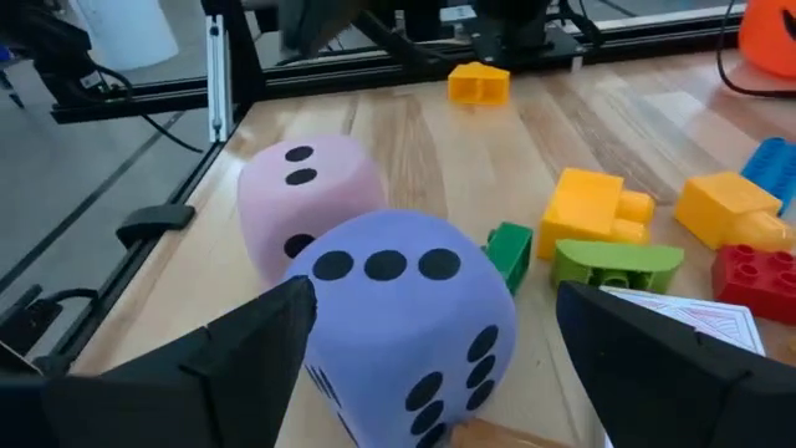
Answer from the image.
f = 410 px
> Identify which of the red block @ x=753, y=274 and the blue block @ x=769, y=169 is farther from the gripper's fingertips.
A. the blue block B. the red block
A
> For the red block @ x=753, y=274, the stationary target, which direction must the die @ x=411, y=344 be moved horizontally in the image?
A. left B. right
B
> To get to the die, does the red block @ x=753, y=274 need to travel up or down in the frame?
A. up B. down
B
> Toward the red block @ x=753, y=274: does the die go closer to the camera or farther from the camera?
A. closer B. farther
B
